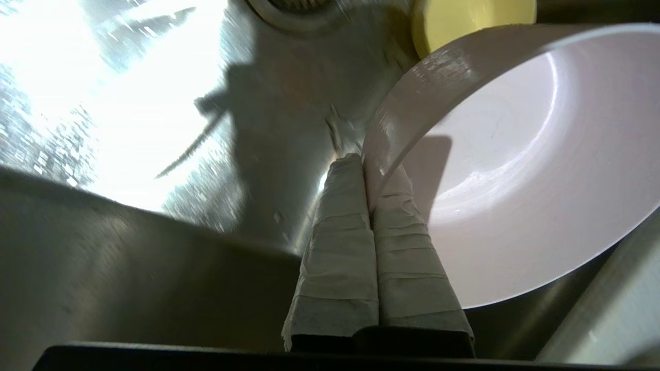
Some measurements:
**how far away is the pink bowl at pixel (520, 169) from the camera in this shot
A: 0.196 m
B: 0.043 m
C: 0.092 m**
A

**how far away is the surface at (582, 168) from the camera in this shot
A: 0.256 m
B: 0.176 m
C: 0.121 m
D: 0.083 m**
B

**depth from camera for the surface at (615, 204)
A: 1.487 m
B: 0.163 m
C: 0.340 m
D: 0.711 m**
B

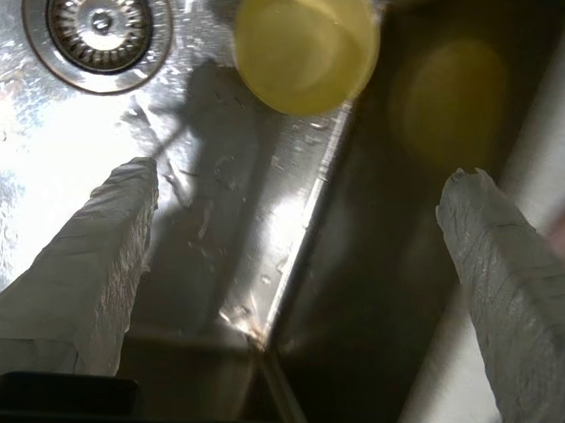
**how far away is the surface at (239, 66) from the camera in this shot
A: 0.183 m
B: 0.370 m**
B

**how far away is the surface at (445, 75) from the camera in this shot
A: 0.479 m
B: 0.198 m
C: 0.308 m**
C

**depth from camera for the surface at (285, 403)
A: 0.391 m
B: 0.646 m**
A

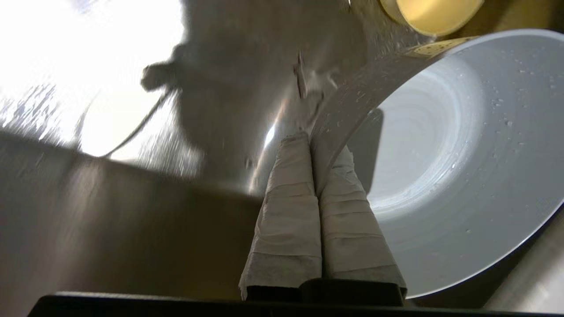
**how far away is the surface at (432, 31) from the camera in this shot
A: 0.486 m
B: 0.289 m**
B

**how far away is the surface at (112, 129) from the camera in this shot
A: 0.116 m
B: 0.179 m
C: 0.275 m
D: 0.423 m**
C

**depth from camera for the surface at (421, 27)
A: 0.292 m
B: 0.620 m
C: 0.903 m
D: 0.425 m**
A

